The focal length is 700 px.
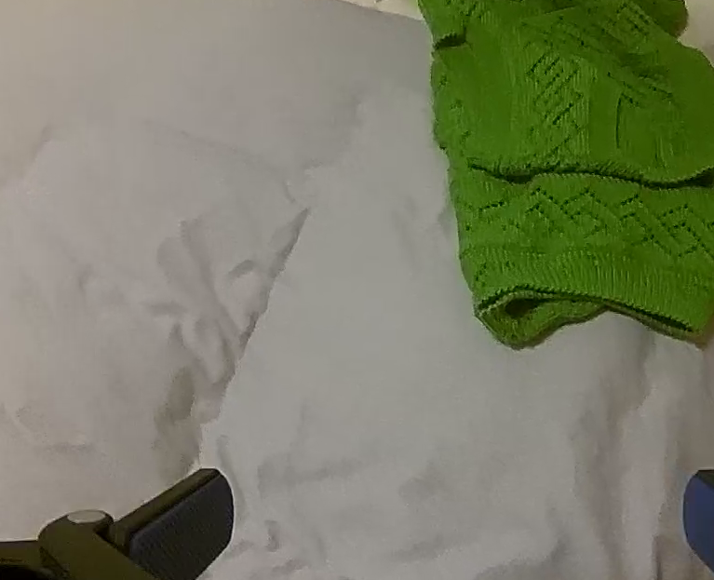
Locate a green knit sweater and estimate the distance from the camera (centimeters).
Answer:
(592, 161), 47.9 centimeters

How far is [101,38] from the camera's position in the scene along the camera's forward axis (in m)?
0.686

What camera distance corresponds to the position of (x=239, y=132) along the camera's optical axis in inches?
24.21

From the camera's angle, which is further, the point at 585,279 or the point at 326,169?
the point at 326,169

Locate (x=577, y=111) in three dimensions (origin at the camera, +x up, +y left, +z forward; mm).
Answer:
(139, -167, 505)

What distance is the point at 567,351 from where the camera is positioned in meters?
0.446

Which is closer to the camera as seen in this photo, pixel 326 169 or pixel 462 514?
pixel 462 514

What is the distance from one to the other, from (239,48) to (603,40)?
0.352 metres

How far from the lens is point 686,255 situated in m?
0.449

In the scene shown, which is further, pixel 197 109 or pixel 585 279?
pixel 197 109

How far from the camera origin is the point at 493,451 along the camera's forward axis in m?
0.433

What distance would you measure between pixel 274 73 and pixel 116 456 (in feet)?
1.234

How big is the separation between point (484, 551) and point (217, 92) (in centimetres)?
46.8

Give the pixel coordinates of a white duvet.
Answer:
(53, 199)

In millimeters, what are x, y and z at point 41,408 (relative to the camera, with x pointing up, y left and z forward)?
(-86, 241, 483)

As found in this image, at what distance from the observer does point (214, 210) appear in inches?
22.71

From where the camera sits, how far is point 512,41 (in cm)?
57.9

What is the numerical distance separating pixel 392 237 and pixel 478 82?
164mm

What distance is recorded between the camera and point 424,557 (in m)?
0.435
